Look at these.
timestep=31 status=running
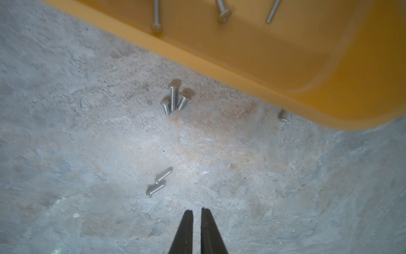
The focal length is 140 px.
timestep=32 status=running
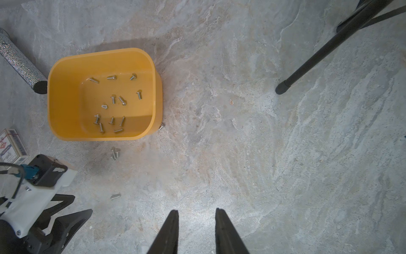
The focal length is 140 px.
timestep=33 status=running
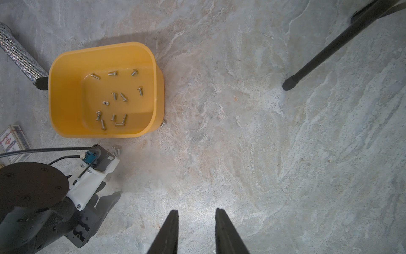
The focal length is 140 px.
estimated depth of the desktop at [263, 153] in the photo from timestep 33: 285 mm
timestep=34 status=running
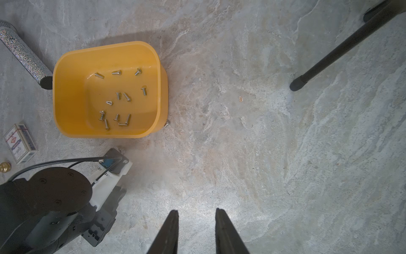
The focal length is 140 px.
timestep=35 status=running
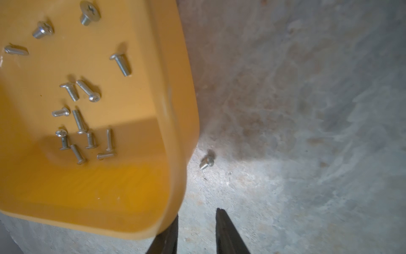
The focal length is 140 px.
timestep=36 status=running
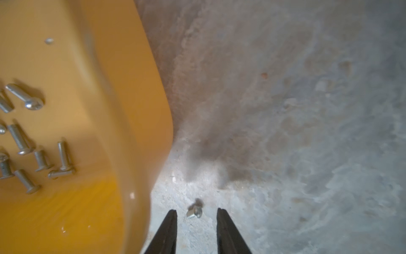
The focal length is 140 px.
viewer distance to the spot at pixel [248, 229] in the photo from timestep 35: 138 mm
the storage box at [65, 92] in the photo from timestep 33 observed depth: 332 mm
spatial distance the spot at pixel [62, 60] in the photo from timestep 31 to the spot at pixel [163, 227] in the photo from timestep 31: 204 mm
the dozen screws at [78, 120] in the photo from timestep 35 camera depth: 155 mm
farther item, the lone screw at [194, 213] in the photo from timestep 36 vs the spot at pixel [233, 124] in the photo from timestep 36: the lone screw at [194, 213] in the photo from timestep 36
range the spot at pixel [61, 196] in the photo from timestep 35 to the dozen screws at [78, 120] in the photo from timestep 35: 72 mm
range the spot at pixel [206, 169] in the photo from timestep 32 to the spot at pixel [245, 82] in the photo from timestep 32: 194 mm
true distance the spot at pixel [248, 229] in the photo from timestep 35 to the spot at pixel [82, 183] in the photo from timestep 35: 174 mm
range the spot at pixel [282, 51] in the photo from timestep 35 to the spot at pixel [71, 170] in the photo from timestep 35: 241 mm
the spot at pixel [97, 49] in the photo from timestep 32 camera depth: 365 mm
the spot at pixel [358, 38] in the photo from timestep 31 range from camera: 120 mm
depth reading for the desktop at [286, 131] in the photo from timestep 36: 88 mm
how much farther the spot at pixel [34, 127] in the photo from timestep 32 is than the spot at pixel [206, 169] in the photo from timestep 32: 85 mm
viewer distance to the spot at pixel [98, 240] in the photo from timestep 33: 362 mm
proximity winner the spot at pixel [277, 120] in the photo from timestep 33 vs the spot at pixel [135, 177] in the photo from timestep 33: the spot at pixel [277, 120] in the photo from timestep 33
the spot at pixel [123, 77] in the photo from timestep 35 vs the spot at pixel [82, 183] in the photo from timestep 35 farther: the spot at pixel [82, 183] in the photo from timestep 35
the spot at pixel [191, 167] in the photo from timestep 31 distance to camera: 165 mm
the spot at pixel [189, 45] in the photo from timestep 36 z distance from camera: 81 mm
